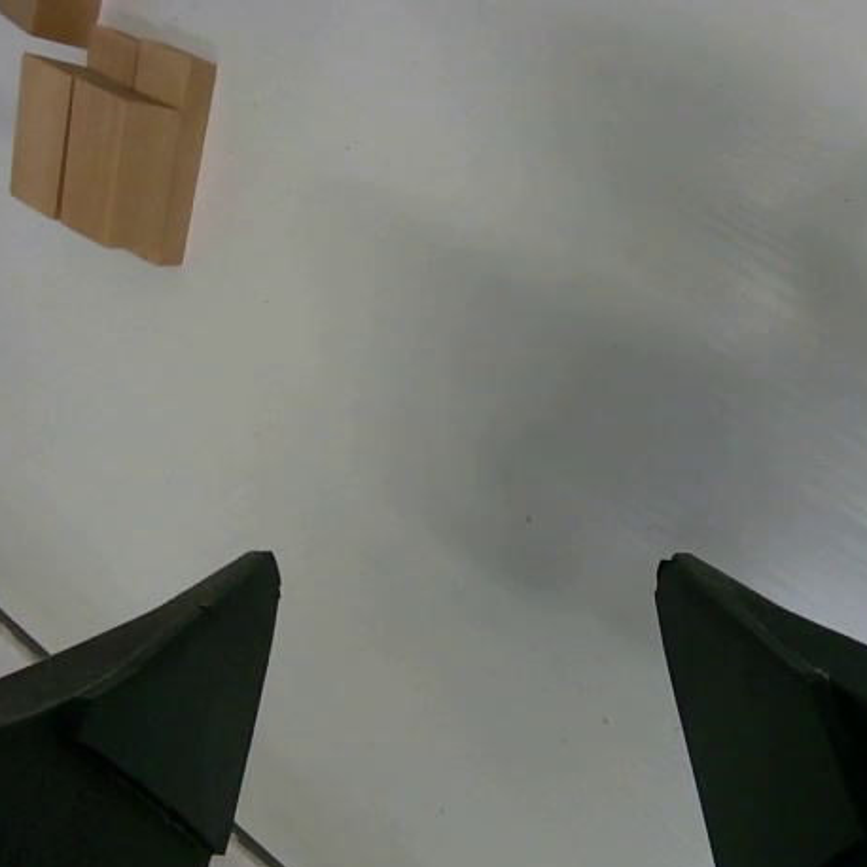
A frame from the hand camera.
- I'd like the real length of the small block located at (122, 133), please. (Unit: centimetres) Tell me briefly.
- Estimated 5.1 cm.
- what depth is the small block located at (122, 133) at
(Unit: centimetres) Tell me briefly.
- Approximately 24.3 cm.
